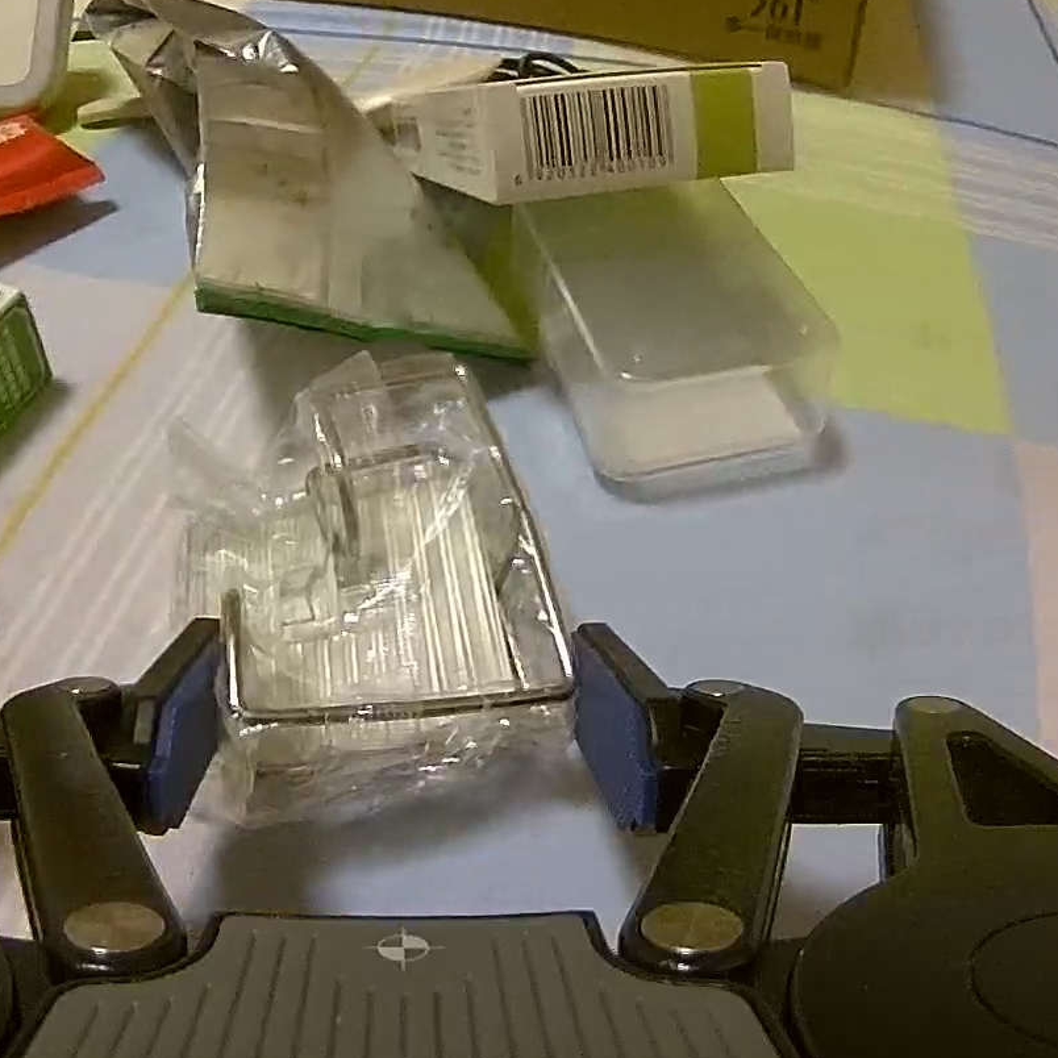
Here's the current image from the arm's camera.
Find the barcoded carton. Give the pixel, then the depth in centimetres. (Use 'null' if it's out of view.) (603, 130), 19 centimeters
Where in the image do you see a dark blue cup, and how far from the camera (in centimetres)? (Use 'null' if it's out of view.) null
